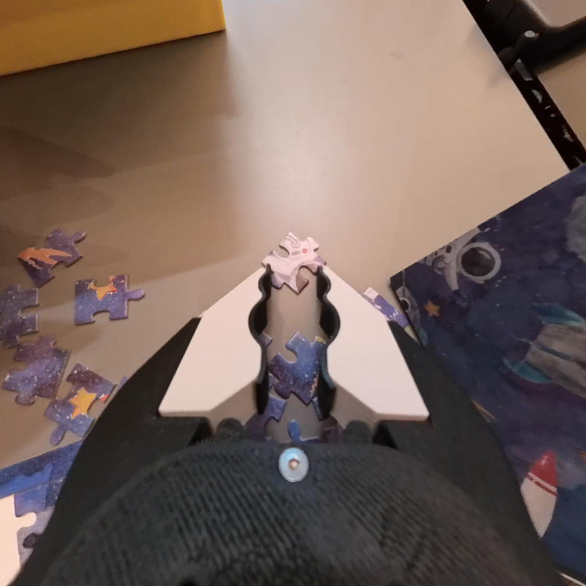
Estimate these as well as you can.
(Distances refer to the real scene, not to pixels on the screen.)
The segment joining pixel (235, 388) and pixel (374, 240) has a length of 5.0 inches.
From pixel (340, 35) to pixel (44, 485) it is 13.8 inches.
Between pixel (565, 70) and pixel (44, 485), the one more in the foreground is pixel (44, 485).
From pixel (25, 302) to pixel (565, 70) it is 15.9 inches.
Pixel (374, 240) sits 6.3 inches from the camera.
